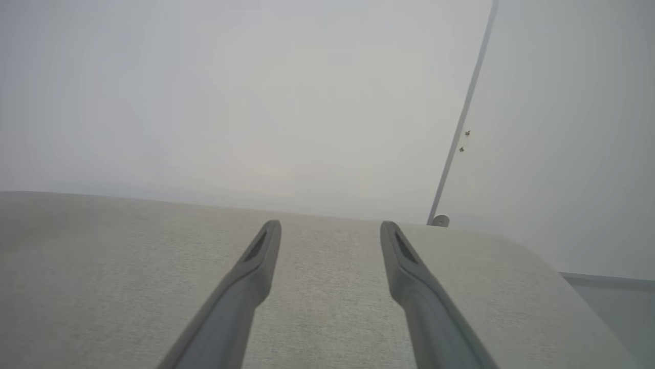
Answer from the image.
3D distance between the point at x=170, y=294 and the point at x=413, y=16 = 54.5 centimetres.
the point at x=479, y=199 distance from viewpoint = 64.7 centimetres.
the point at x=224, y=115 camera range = 52.7 centimetres.
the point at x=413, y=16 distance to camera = 42.5 centimetres.
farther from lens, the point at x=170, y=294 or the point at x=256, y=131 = The point at x=256, y=131.
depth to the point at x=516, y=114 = 54.1 centimetres.
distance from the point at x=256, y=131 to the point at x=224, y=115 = 7.2 centimetres.
